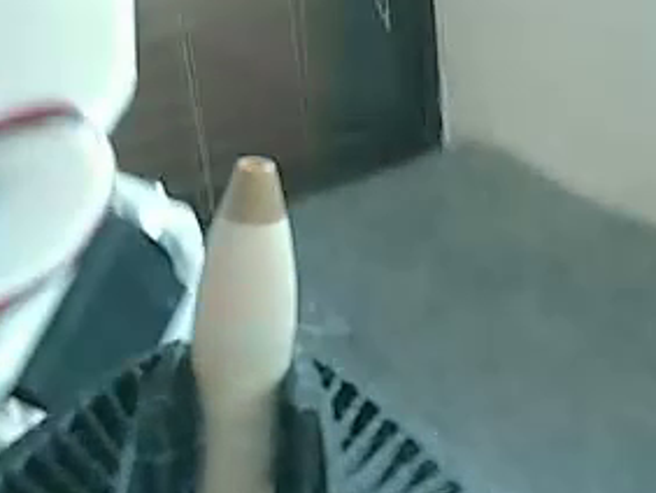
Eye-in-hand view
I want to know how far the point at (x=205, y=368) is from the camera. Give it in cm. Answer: Around 12.3 centimetres.
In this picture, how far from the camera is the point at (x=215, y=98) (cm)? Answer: Around 74.1 centimetres.
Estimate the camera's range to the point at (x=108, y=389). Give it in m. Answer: Around 0.118 metres.
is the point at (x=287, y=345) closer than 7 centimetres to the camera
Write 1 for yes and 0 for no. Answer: 0
